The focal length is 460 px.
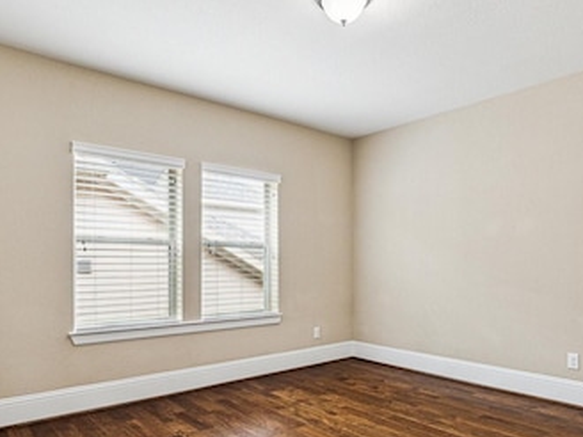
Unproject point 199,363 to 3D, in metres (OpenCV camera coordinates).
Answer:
(-0.83, 1.35, 4.11)

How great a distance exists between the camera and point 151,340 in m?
3.86

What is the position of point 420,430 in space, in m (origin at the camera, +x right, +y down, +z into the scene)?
(0.88, 1.45, 2.93)

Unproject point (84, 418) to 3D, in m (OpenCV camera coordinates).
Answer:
(-1.52, 1.49, 3.30)

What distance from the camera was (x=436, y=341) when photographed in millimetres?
4485

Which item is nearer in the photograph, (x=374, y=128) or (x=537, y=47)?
(x=537, y=47)

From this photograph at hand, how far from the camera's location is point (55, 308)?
344 centimetres

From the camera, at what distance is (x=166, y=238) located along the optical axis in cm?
405

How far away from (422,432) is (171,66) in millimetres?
3261

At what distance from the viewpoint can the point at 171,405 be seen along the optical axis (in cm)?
359

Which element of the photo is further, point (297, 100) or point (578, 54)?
point (297, 100)

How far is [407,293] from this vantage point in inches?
190

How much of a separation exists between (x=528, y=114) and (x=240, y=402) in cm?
345

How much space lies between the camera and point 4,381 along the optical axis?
317 centimetres

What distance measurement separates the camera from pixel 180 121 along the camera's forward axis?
4.24m

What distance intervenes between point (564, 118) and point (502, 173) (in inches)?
25.3

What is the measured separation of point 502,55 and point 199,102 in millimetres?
2583

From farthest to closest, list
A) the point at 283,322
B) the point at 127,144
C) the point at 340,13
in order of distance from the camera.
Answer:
1. the point at 283,322
2. the point at 127,144
3. the point at 340,13

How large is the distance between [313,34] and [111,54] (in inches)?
59.1

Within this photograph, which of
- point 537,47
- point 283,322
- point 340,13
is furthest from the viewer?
point 283,322

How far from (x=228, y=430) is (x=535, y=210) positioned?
3.05 metres

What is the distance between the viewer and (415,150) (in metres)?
4.89
